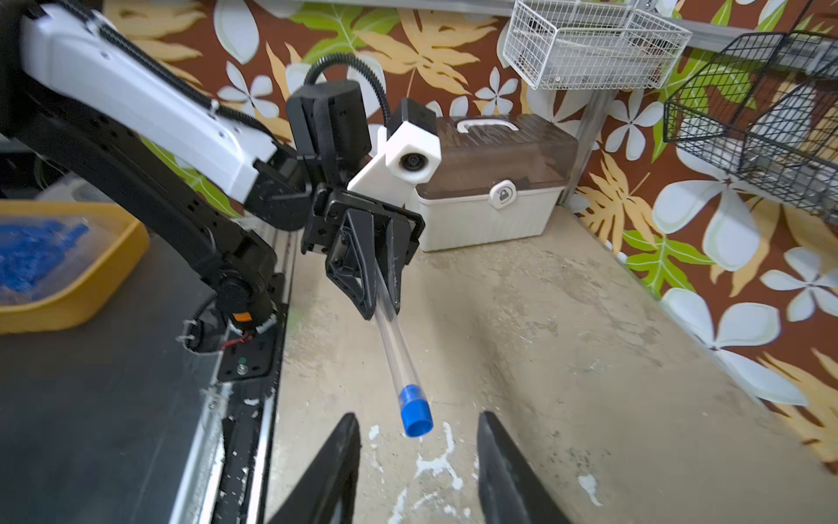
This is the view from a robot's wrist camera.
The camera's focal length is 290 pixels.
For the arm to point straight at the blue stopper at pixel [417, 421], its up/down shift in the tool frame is 1.5 in down.
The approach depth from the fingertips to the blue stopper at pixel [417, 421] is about 1.2 in.
